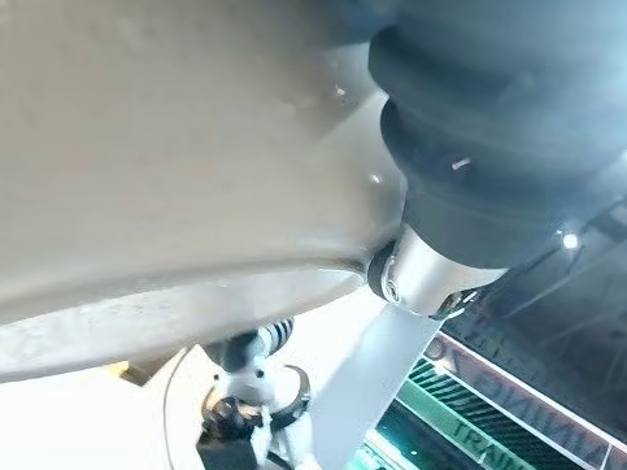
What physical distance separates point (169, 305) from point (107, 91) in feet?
0.411

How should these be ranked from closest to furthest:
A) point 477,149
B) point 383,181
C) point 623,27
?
point 623,27 → point 477,149 → point 383,181

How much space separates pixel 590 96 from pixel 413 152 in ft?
0.135

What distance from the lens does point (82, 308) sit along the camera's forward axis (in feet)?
0.539

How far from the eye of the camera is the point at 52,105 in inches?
3.18

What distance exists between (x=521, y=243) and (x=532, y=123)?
0.046 metres

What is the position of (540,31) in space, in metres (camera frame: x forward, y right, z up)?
(0.077, 0.042, 0.038)

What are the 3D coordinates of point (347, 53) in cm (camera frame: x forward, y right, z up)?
(11.4, 0.9, 5.1)

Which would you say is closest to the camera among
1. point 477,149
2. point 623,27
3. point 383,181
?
point 623,27

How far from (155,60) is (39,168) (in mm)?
33

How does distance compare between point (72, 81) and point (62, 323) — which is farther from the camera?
point (62, 323)

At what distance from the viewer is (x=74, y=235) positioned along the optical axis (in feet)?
0.300

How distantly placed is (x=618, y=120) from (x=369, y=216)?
0.074 meters

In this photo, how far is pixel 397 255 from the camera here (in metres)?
0.159

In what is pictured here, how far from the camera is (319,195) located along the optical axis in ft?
0.415

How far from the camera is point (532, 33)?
78mm

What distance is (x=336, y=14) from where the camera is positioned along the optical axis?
105 millimetres

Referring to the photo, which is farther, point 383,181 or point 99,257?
point 383,181

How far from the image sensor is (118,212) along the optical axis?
9.4 cm

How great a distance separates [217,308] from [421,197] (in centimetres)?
12.1

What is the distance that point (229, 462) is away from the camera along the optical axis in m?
0.264

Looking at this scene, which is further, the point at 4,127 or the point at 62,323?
the point at 62,323

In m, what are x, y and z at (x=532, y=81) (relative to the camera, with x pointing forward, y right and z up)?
(0.088, 0.047, 0.033)
